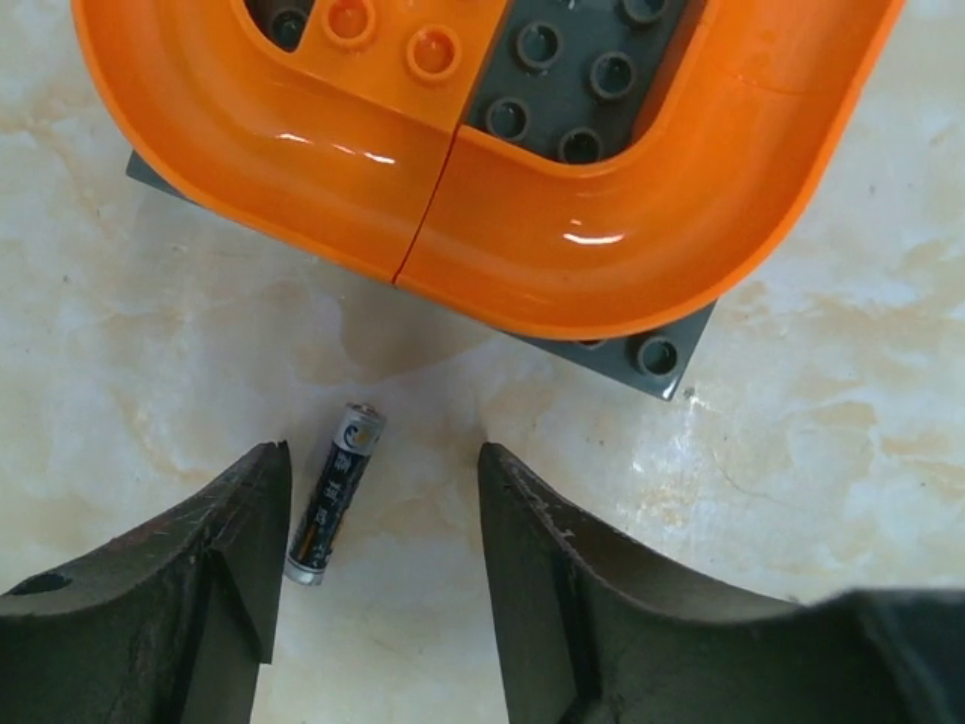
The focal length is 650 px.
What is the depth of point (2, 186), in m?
0.148
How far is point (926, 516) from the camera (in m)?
0.148
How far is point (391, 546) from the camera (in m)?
0.154
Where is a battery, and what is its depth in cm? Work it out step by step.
Location: (358, 430)
Opposite edges: (298, 581), (368, 406)
Size in the image = √((368 − 298)² + (581 − 406)²) = 188 px
True size ≈ 4.4 cm
Depth = focal length × true size / size in the image = 650 × 4.4 / 188 = 15.2 cm
